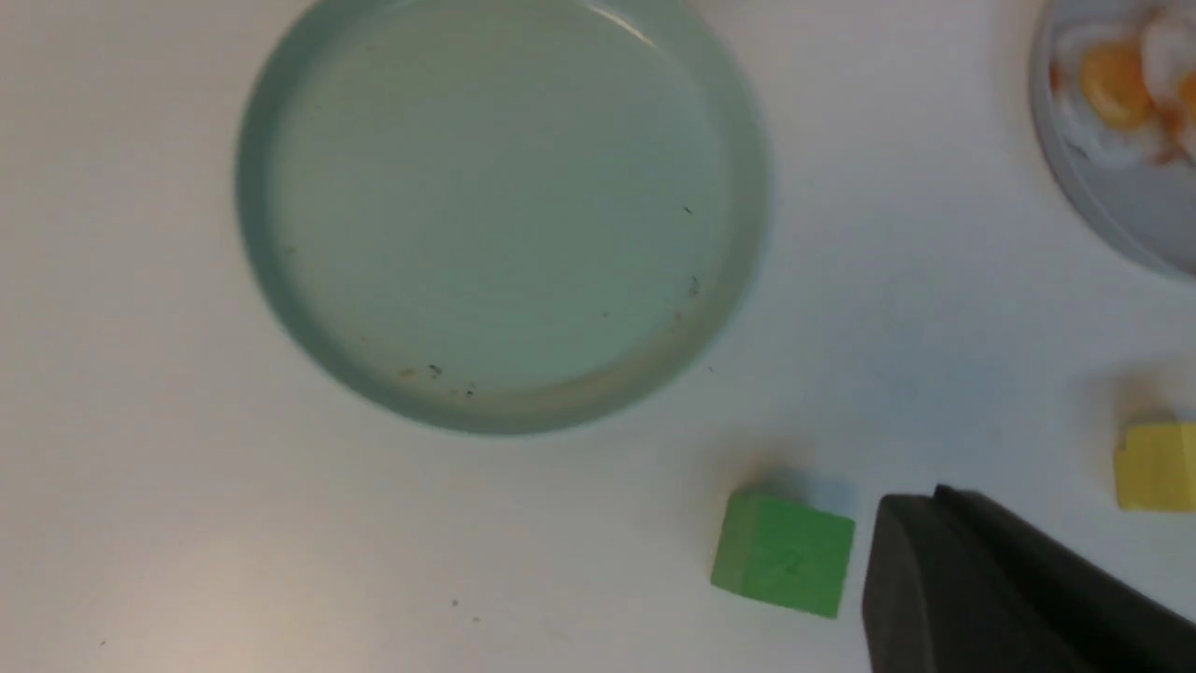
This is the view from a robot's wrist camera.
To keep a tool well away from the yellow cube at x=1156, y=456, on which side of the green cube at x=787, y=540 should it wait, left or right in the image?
Left.

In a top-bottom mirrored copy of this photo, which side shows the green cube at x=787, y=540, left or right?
Right.

